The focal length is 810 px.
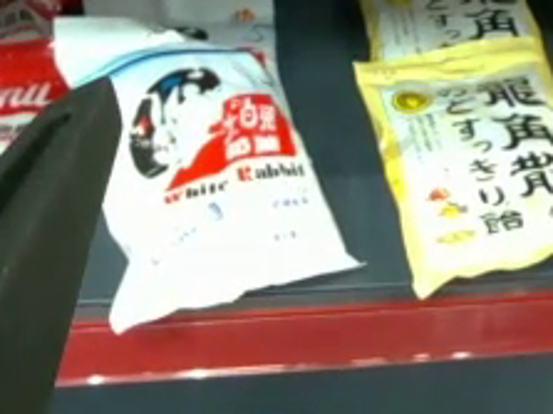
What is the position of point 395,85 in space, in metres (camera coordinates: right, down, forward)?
(0.082, -0.082, 0.546)

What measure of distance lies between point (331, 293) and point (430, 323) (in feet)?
0.194

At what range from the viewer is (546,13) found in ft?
2.008

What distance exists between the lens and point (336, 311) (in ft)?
1.508

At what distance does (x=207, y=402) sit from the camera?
84.4 centimetres

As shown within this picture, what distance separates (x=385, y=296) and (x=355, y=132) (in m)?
0.127

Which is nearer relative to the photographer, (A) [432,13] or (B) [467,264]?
(B) [467,264]

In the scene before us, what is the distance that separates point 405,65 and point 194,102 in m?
0.160

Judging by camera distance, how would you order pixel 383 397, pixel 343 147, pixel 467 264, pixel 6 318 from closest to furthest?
1. pixel 6 318
2. pixel 467 264
3. pixel 343 147
4. pixel 383 397

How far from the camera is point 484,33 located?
0.572 metres

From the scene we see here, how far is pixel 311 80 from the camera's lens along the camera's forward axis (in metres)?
0.577

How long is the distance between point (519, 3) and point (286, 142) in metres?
0.234

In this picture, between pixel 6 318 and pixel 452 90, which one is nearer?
pixel 6 318

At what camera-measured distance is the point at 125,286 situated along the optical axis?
45.2 cm

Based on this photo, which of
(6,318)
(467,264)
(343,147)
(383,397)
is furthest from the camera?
(383,397)

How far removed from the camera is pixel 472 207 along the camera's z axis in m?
0.476

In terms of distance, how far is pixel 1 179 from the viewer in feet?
0.348

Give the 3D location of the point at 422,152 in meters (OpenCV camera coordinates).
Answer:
(0.093, -0.034, 0.502)

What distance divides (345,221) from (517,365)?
0.426m

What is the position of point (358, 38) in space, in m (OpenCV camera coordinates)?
(0.063, -0.126, 0.602)

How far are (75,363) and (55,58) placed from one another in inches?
7.14

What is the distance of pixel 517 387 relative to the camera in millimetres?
818

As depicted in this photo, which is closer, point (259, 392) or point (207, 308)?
point (207, 308)
